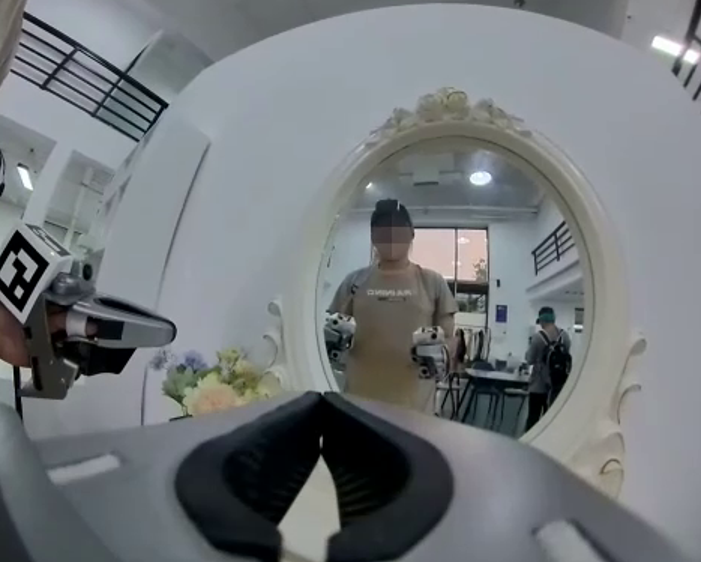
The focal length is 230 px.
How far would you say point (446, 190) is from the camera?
16.01 inches

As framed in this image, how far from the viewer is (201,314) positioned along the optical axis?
0.582 m

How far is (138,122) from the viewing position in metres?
1.933

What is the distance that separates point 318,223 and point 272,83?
89.5cm

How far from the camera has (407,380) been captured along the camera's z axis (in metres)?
0.357

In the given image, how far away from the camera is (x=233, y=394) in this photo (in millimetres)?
334

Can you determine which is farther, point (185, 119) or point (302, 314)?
point (185, 119)

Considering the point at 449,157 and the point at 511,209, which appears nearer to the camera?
the point at 511,209

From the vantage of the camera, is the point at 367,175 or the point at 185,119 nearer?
the point at 367,175

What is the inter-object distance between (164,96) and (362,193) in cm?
411.1

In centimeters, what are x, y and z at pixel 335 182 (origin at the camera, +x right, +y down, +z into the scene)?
(-2.7, -19.7, 43.5)

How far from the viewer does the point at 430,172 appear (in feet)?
1.378

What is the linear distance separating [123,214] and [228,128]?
59.3 cm

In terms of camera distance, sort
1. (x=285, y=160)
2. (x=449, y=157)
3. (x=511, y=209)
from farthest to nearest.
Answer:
(x=285, y=160) > (x=449, y=157) > (x=511, y=209)

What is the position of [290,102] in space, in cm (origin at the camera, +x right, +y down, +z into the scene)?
(-19.8, -63.5, 66.7)

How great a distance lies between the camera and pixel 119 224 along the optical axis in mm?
580

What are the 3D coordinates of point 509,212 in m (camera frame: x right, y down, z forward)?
(0.286, -0.120, 0.362)

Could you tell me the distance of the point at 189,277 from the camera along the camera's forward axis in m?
0.659

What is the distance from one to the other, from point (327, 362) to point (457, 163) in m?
0.452

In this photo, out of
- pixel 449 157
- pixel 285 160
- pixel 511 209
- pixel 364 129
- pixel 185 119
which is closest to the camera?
pixel 511 209

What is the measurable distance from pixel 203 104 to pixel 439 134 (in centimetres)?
176.3

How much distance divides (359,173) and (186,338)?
2.220 feet

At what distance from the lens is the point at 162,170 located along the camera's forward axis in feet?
2.331
